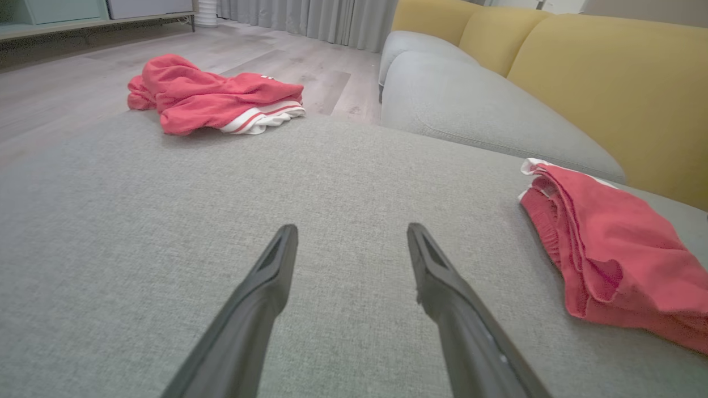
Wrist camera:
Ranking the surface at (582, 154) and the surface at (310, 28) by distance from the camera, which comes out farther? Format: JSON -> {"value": "surface at (310, 28)"}
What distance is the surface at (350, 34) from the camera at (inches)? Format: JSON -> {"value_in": 131.6}
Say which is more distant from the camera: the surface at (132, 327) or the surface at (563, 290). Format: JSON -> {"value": "surface at (563, 290)"}
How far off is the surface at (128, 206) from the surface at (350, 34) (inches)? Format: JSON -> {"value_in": 145.7}
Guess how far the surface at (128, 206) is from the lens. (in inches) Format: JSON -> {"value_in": 8.2}
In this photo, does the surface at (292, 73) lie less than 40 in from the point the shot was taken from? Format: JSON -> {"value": false}
